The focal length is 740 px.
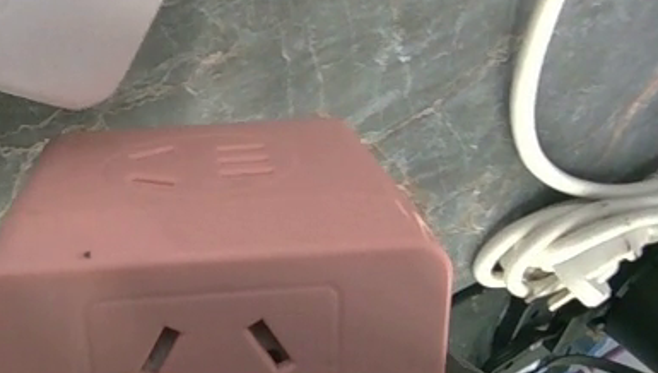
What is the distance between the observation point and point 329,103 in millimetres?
200

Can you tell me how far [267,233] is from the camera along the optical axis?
93 millimetres

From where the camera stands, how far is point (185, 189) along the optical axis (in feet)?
0.34

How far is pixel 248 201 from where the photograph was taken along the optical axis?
102mm

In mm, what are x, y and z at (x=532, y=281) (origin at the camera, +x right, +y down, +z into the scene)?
(85, 41, 328)

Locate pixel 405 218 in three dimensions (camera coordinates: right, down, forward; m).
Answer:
(0.010, 0.004, 0.099)

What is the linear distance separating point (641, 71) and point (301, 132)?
0.22 meters

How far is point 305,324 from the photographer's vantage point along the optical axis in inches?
3.57

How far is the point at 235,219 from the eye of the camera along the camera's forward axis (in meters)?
0.10

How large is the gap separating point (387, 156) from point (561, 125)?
0.297ft

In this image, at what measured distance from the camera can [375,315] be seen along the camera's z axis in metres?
0.09

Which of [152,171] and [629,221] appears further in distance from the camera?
[629,221]

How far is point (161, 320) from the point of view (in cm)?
8.7

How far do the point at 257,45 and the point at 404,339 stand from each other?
0.10 metres

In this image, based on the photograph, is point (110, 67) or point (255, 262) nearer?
point (255, 262)

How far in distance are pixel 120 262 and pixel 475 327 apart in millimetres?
294

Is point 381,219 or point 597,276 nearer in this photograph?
point 381,219
